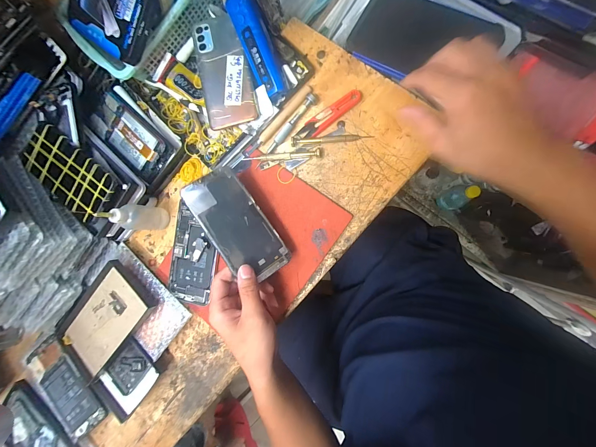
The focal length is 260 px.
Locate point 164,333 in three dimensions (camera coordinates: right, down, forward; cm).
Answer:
(-19.3, 16.0, 37.3)

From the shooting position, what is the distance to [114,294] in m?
0.384

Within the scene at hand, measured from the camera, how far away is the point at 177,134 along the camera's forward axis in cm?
39.4

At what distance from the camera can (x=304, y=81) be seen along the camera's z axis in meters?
0.363

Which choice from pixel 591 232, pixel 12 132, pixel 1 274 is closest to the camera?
pixel 591 232

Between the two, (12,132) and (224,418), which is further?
(224,418)

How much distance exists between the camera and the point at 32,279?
1.140 feet

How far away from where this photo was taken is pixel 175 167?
1.329 ft

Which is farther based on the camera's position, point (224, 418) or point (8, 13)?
point (224, 418)

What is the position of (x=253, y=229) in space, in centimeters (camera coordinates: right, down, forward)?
(-5.9, 0.9, 33.9)

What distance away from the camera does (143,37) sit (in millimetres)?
325

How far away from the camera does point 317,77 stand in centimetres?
36.8

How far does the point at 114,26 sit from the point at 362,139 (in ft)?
1.167

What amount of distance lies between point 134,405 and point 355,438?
31.2 centimetres

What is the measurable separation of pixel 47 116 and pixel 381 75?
0.473 meters

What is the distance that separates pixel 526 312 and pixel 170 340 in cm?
49.3

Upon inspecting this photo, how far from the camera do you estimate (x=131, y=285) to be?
0.378m

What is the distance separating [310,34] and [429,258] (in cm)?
41.2

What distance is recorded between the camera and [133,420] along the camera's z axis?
15.86 inches

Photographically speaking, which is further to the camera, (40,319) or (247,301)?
(40,319)

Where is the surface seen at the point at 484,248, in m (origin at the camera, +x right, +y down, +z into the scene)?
(0.595, 0.081, 0.822)

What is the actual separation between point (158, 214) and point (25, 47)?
26.2 cm

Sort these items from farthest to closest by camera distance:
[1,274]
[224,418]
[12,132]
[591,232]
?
[224,418]
[12,132]
[1,274]
[591,232]
